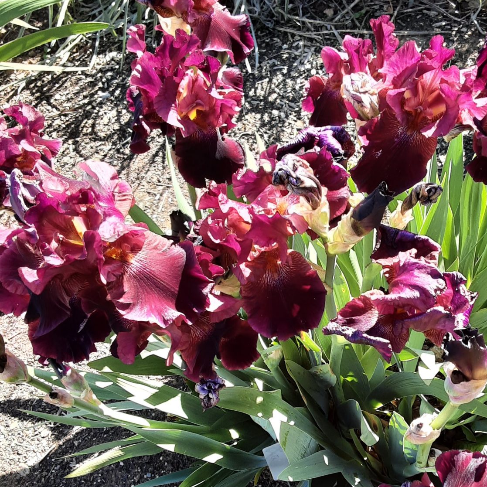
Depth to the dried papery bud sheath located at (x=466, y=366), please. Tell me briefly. Looks like 0.469 m.
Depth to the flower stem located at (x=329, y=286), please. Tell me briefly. Looks like 0.543 m.
